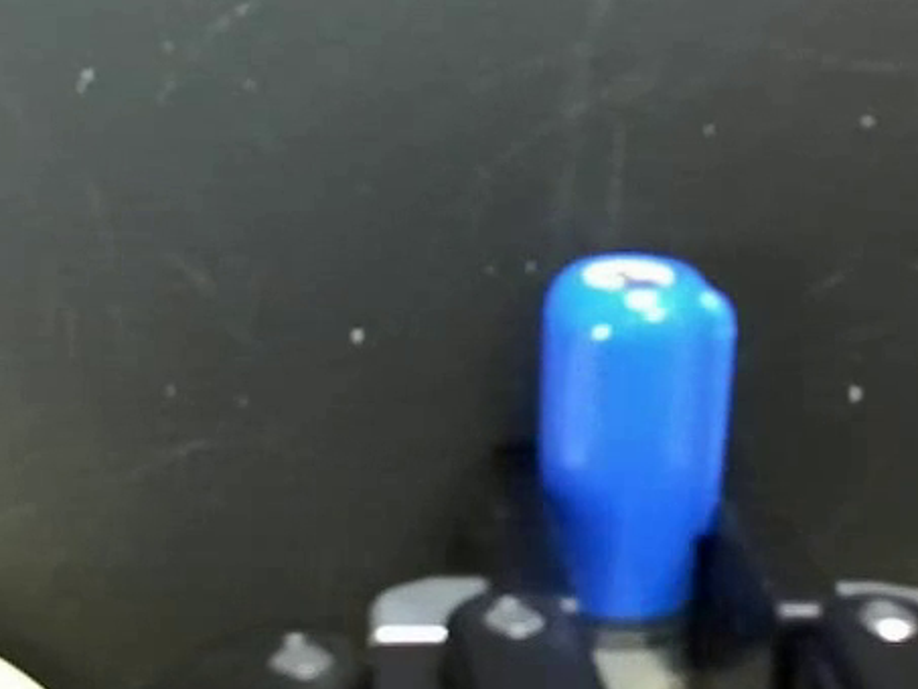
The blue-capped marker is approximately 1.9 cm in width.
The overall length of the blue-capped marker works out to 3.8 cm.
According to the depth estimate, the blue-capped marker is 14.7 cm from the camera.
